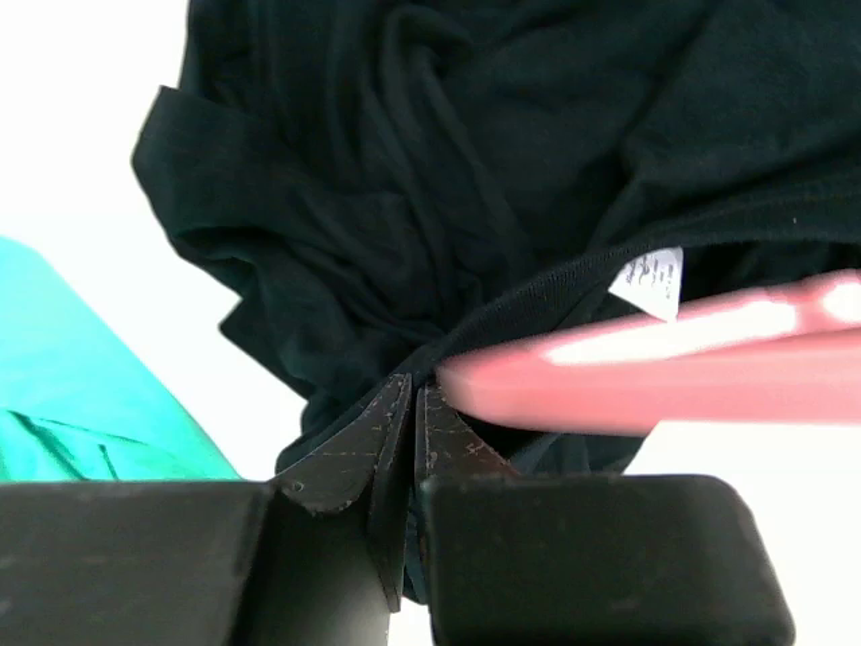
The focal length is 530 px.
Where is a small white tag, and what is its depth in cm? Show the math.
Position in the image: (649, 284)
Opposite edges: (615, 278), (680, 285)
Size in the image = sqrt((680 - 615)**2 + (285 - 278)**2) = 65 px
Actual size ~ 2.0 cm
Distance = focal length * actual size / size in the image = 530 * 2.0 / 65 = 16.3 cm
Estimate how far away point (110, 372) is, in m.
0.319
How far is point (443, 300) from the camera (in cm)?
20.7
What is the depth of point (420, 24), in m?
0.185
